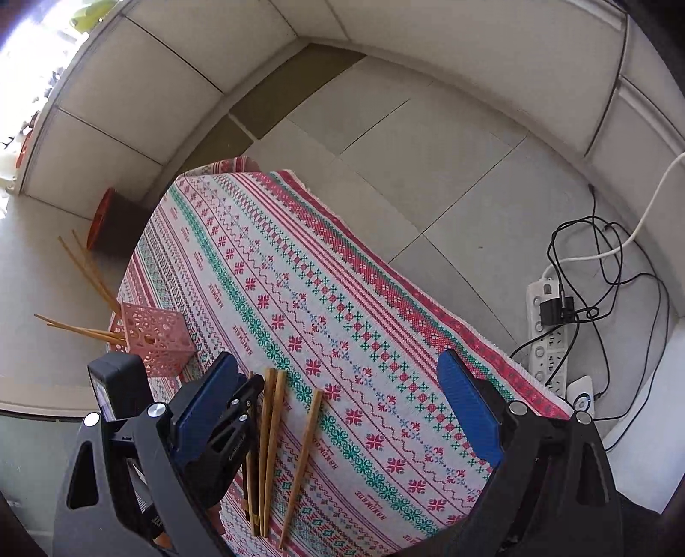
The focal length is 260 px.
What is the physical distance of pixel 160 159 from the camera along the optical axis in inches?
34.03

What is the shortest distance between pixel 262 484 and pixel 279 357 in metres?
0.156

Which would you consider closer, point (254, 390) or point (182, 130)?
point (254, 390)

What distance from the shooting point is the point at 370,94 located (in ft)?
2.003

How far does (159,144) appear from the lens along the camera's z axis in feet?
2.648

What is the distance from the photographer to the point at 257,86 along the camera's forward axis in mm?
884

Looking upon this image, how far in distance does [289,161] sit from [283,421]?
652 millimetres

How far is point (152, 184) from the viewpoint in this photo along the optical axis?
3.022ft

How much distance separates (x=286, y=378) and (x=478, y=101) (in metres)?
0.714

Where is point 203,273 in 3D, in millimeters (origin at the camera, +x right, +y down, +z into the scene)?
(-182, -13, 324)

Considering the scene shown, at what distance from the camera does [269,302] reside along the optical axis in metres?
0.266

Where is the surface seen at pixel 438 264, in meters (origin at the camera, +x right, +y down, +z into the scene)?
(0.184, -0.034, 0.460)

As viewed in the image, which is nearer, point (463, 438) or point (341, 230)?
point (463, 438)

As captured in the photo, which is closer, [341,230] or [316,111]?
[341,230]

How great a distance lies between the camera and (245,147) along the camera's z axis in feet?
2.565

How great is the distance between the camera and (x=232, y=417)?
0.606 feet

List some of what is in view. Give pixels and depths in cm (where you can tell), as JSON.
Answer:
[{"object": "red-rimmed bin", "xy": [107, 223]}, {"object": "white power strip", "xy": [539, 342], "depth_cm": 33.2}]
